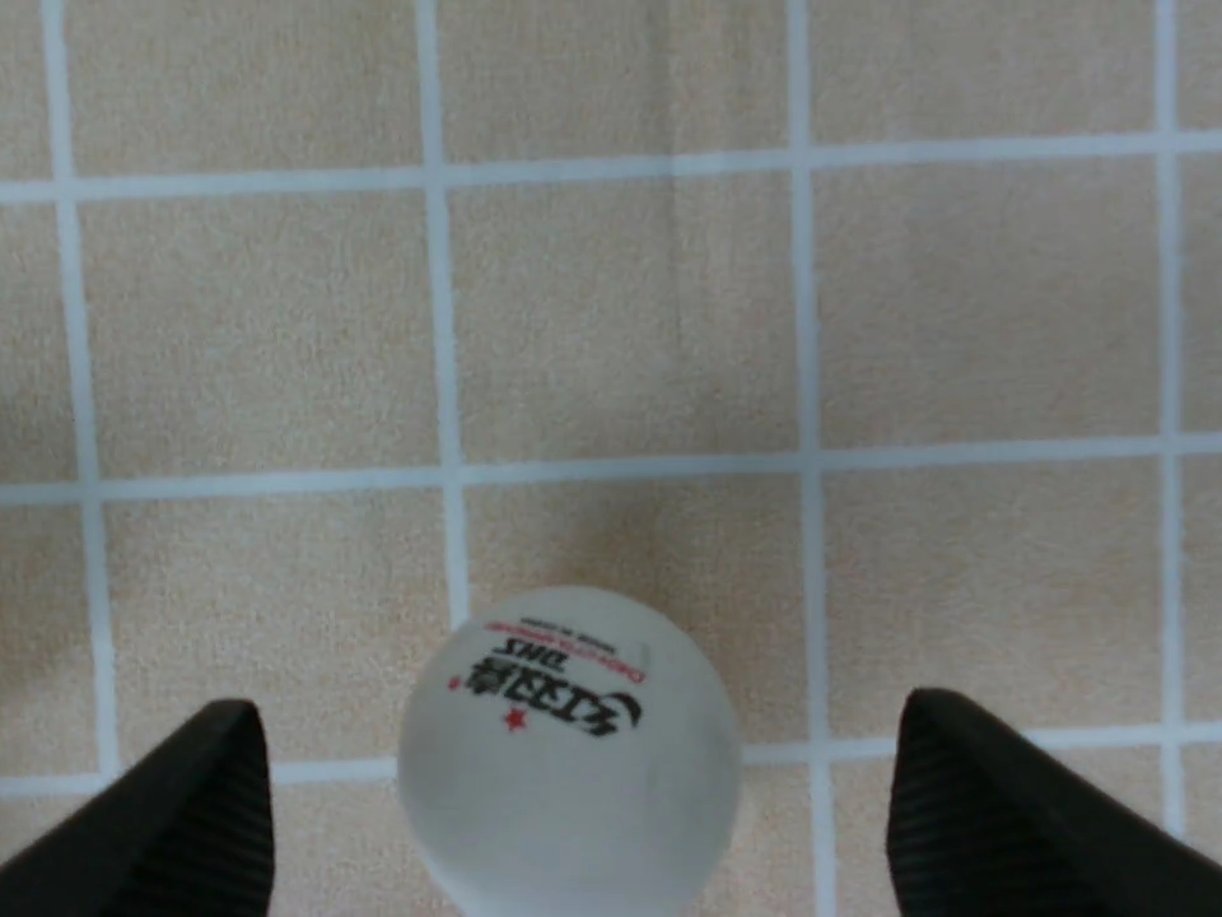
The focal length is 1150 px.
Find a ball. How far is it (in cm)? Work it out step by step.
Pixel: (567, 766)
Opposite edges: (399, 752), (741, 752)
Span in the image = 741 − 399 = 342 px
Actual span ≈ 3.7 cm
Distance from the camera = focal length × actual span ÷ span in the image = 1150 × 3.7 ÷ 342 = 12.4 cm
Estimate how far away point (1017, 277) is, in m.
0.152
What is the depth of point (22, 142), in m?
0.149
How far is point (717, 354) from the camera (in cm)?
15.2
